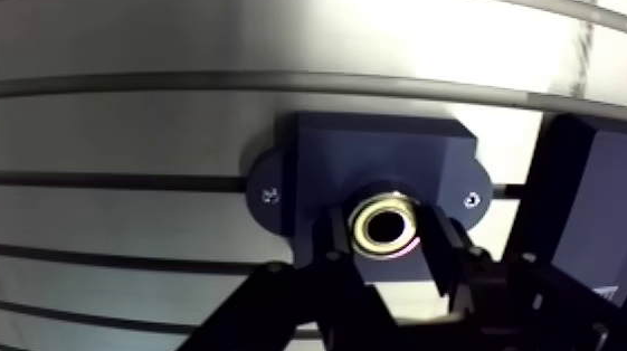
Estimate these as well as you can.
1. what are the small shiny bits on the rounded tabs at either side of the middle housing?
screws
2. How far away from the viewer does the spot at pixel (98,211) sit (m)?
Measured from the camera, the spot at pixel (98,211) is 0.203 m away.
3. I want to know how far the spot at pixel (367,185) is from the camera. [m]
The spot at pixel (367,185) appears at a camera distance of 0.177 m.
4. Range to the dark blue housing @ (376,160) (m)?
The dark blue housing @ (376,160) is at a depth of 0.173 m.
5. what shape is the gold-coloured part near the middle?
a round ring
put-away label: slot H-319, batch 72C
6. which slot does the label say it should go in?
H-319
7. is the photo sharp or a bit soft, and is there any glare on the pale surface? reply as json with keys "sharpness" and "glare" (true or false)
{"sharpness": "a bit soft", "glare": true}
